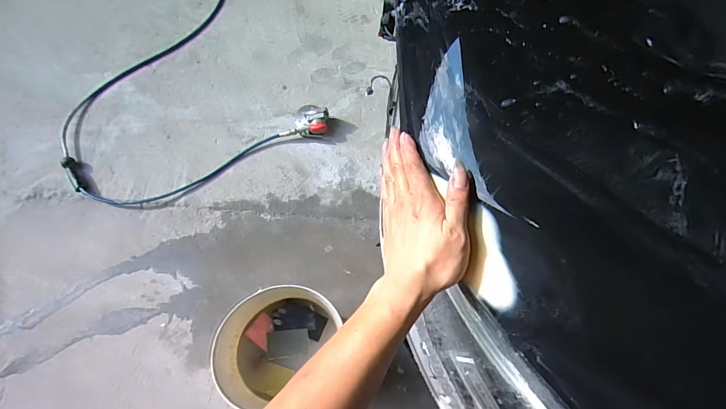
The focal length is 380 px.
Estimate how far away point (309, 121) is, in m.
1.466
